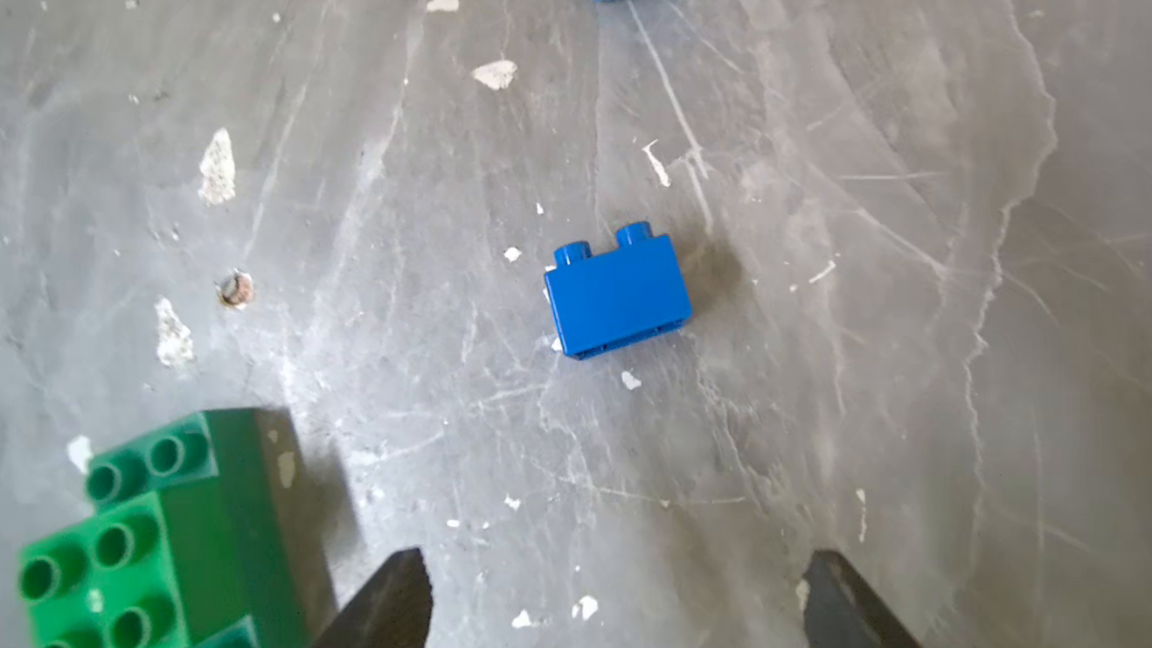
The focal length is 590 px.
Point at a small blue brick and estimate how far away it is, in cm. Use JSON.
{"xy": [617, 294], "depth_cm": 14.1}
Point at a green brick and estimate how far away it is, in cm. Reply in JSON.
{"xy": [180, 614], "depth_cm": 12.6}
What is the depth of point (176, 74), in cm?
19.5
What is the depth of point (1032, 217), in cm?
17.4
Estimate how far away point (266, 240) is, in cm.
18.2
